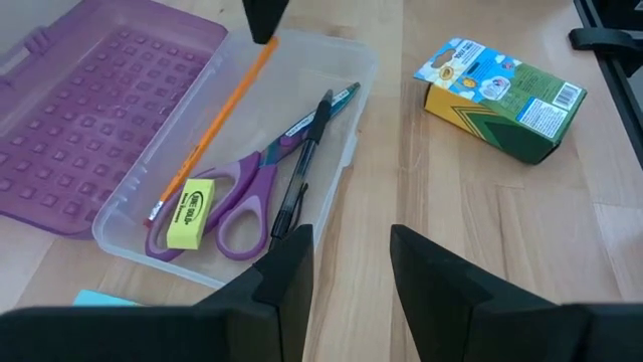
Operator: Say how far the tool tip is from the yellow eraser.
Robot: The fingertips are 13.7 centimetres from the yellow eraser.
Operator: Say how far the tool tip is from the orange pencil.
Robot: The fingertips are 20.5 centimetres from the orange pencil.
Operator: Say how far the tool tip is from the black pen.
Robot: The fingertips are 12.9 centimetres from the black pen.
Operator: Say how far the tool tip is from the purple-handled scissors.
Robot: The fingertips are 13.5 centimetres from the purple-handled scissors.
